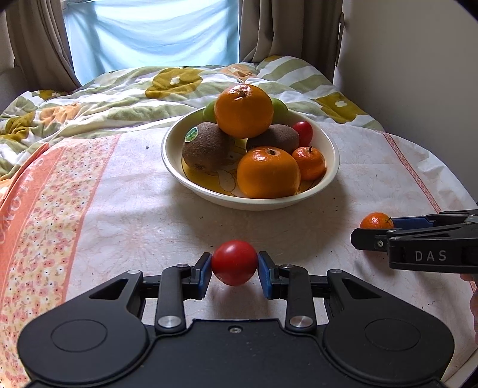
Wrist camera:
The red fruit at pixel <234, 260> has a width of 3.0 cm.
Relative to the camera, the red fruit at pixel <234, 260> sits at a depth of 13.5 cm.
